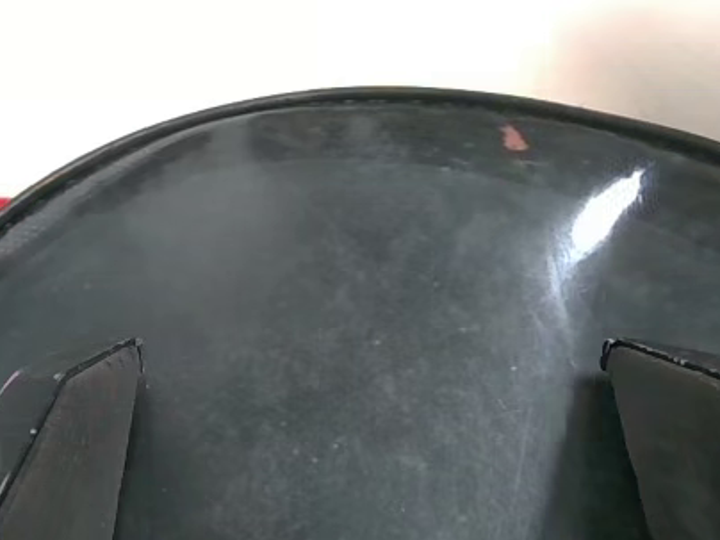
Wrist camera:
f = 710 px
depth at the surface at (719, 211) (mm): 136
the surface at (8, 325) distance from viewpoint (mm): 112
distance between the surface at (695, 539) and the surface at (708, 300) (mm): 53
depth at the surface at (695, 539) (mm): 80
straight-line distance the surface at (145, 373) to the surface at (362, 45) (mm): 125
extra camera distance the surface at (362, 45) compared to the surface at (273, 280) (mm): 79
direct distance the surface at (719, 211)–the surface at (273, 280) (mm): 83
the surface at (145, 373) distance to camera (mm): 109
